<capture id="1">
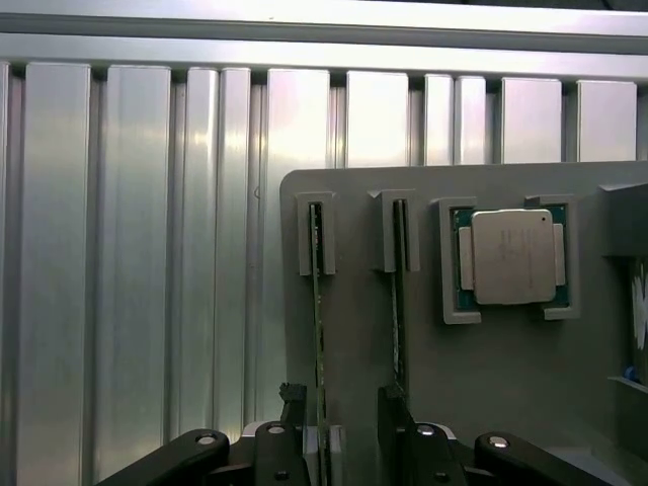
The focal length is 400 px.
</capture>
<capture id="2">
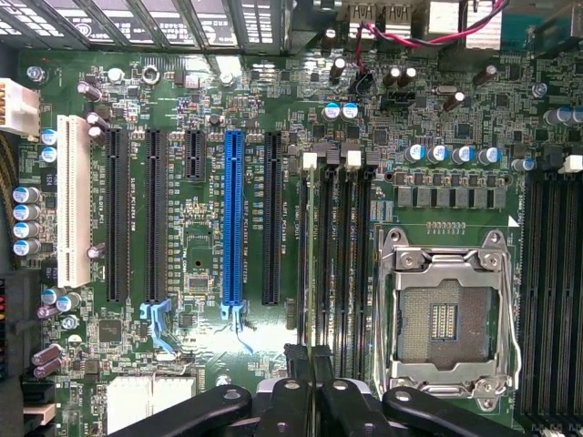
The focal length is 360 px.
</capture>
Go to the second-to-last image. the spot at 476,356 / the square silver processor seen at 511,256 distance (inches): 2.0
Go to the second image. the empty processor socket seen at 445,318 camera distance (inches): 7.8
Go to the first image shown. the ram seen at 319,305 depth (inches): 6.8
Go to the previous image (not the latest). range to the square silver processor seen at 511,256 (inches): 7.1
